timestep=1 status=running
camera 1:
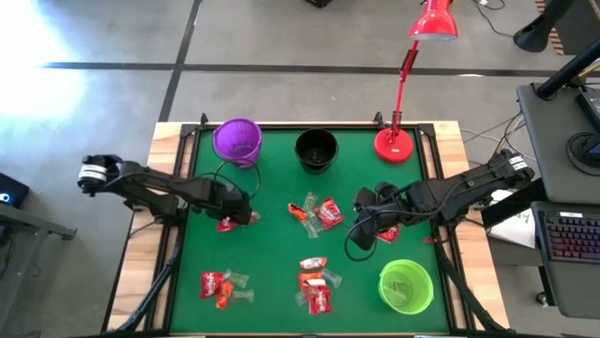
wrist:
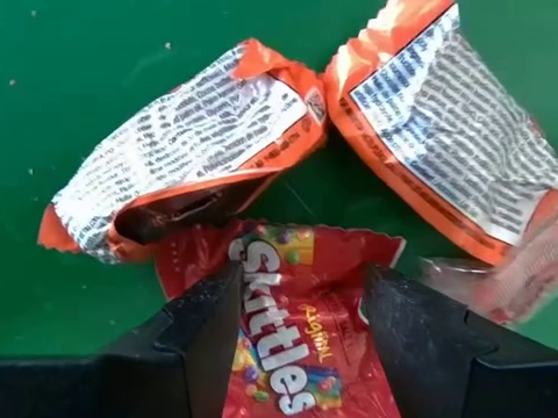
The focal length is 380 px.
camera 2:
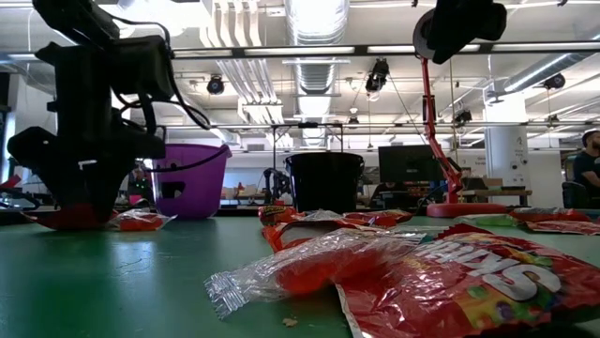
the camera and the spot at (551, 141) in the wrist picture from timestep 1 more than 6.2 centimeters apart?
Yes

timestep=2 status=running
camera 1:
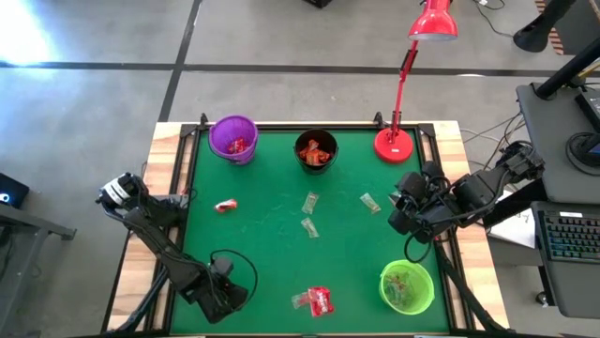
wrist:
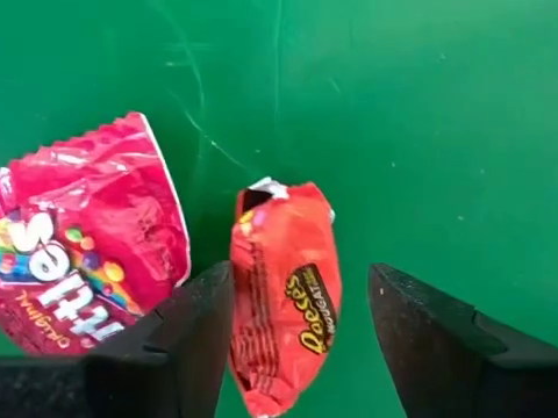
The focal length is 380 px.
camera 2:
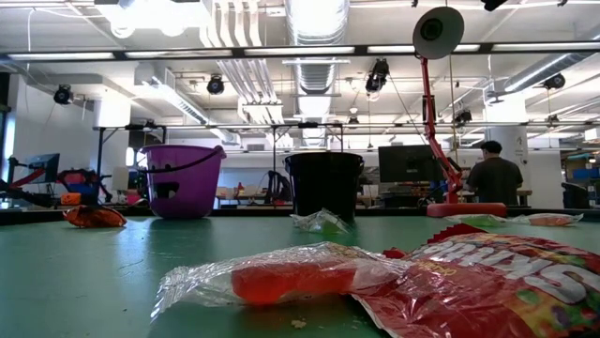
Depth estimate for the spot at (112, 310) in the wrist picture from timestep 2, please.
10.0 centimeters

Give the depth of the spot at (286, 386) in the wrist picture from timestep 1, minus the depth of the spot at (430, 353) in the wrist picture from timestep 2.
3.5 centimeters

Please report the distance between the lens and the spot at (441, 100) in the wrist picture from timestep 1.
8.6 centimeters

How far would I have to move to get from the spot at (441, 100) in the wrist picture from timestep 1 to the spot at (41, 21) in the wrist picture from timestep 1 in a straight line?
9.8 centimeters

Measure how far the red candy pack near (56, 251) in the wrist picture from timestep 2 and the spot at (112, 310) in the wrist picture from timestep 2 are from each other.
2.1 centimeters

